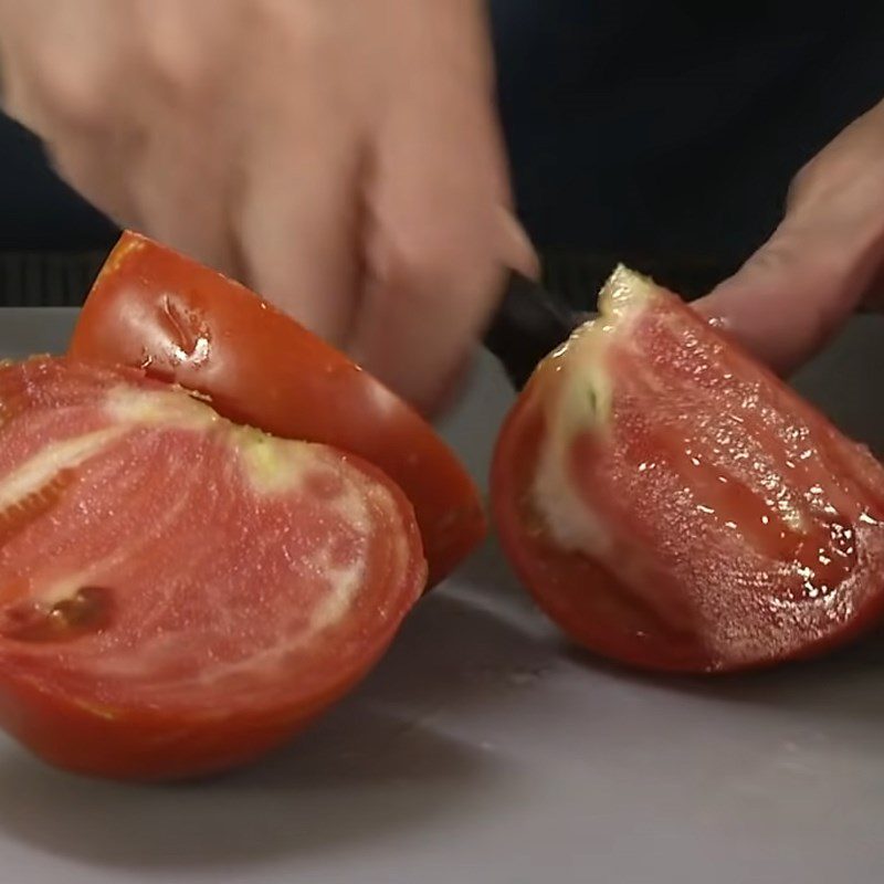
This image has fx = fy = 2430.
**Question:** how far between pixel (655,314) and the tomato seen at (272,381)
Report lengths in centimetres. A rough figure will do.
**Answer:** roughly 8 cm

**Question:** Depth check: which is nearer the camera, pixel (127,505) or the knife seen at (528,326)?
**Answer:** pixel (127,505)

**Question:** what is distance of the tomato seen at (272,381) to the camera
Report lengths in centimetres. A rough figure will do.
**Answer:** roughly 45 cm

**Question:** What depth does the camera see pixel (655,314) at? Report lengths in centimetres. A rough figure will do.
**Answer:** roughly 49 cm

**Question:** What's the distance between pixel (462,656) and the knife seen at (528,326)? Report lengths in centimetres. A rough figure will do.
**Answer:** roughly 8 cm

